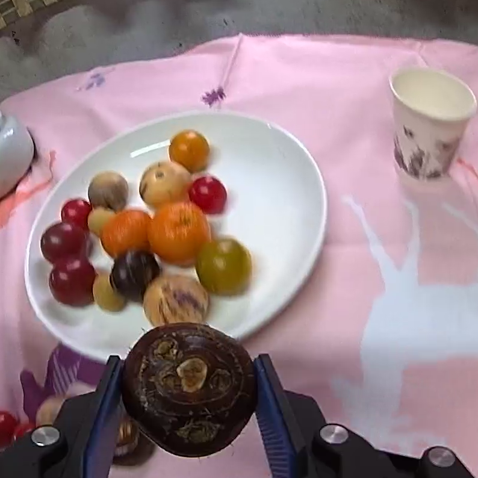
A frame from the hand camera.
To wedge a folded napkin into the gap between the round brown fruit at (188, 377) and the paper cup, which side of the paper cup should it go against, from the camera's view: right or left?
Left
If x-coordinates increased from the right edge toward the left edge, would the round brown fruit at (188, 377) have a higher x-coordinate than the paper cup?
Yes
In a depth map from this camera where larger values mean farther, would the round brown fruit at (188, 377) have a larger value than the paper cup?
No
If you moved straight from the lens to each object at the same pace, which trip, to the round brown fruit at (188, 377) or the paper cup, would be slower?
The paper cup
